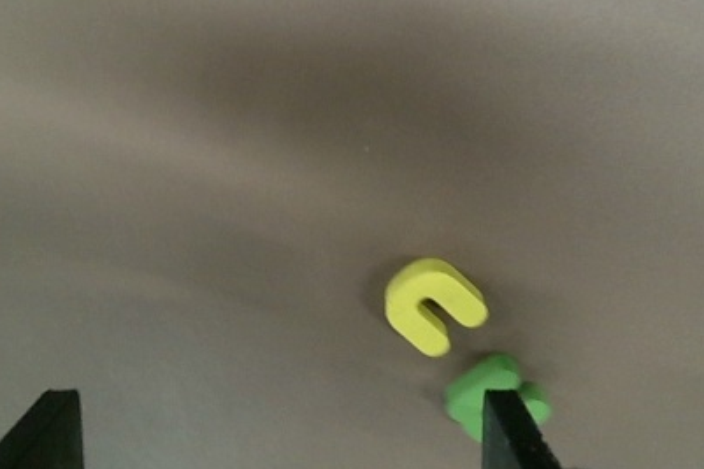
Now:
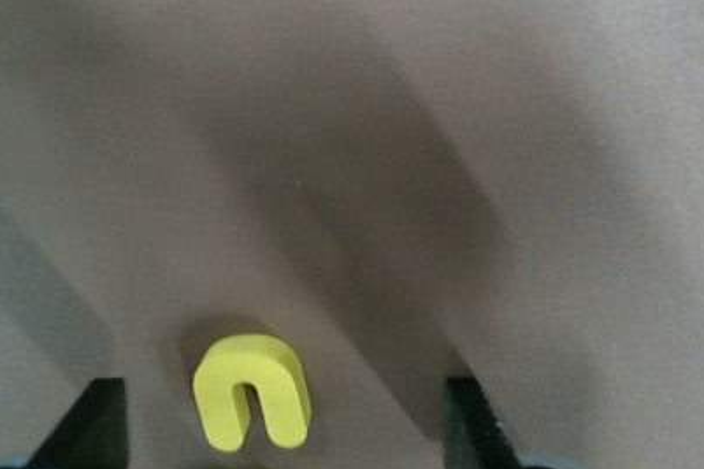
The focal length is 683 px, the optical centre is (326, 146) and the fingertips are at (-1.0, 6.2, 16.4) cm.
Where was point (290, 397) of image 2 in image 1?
[459, 291]
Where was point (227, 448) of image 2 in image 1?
[440, 352]
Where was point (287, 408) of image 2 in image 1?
[461, 299]
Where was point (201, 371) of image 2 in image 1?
[388, 309]
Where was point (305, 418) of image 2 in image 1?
[479, 299]
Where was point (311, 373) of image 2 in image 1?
[465, 267]
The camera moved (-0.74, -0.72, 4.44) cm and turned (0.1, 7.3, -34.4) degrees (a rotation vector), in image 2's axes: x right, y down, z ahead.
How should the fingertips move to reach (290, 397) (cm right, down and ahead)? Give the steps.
Match in image 1: (459, 291)
Lens distortion: small
Corrected for the turn = (459, 291) rotated by (-0.1, -7.3, 34.4) degrees = (271, 315)
Shift in y = 315 − 397 = -82 px
Pixels from centre = 315 − 146 = 169 px
Depth = (focal length × move down − pixels from centre × move ahead) / shift = (683 × (-0.72) − 169 × 4.44) / (-82) = (-491.76 − 750.36) / (-82) = -1242.12 / (-82) = 15.1 cm
Right of the camera = (x − centre x) × depth / focal length = (290 − 326) × 15.1 / 683 = -0.8 cm
Down from the camera = (y − centre y) × depth / focal length = (397 − 146) × 15.1 / 683 = 5.5 cm
Offset = (right, down, depth) − fingertips = (-0.8, 5.5, 15.1) − (-1.0, 6.2, 16.4) = (0.2, -0.7, -1.3) cm
Is that point where the fingertips would close? yes
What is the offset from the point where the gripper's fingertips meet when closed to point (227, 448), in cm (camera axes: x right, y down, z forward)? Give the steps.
Match in image 1: (440, 352)
Lens distortion: small
Corrected for the turn = (440, 352) rotated by (-0.1, -7.3, 34.4) degrees = (221, 356)
Shift in y = 356 − 448 = -92 px
Pixels from centre = 356 − 146 = 210 px
Depth = (focal length × move down − pixels from centre × move ahead) / shift = (683 × (-0.72) − 210 × 4.44) / (-92) = (-491.76 − 932.4) / (-92) = -1424.16 / (-92) = 15.5 cm
Right of the camera = (x − centre x) × depth / focal length = (227 − 326) × 15.5 / 683 = -2.2 cm
Down from the camera = (y − centre y) × depth / focal length = (448 − 146) × 15.5 / 683 = 6.9 cm
Offset = (right, down, depth) − fingertips = (-2.2, 6.9, 15.5) − (-1.0, 6.2, 16.4) = (-1.2, 0.7, -0.9) cm
Is that point where the fingertips would close? yes
